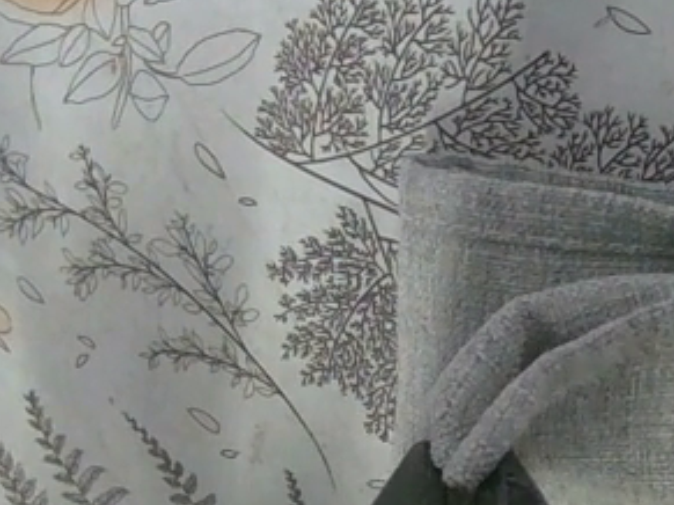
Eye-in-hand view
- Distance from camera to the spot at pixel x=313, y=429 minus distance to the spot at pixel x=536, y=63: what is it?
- 0.04 m
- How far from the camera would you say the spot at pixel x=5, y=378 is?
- 0.25 m
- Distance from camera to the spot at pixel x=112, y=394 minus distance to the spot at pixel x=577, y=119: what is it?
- 0.07 m
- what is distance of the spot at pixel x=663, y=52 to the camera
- 0.16 m
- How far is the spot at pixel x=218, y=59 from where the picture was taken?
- 0.20 m
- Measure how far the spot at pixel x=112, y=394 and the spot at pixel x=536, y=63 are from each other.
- 0.13 m
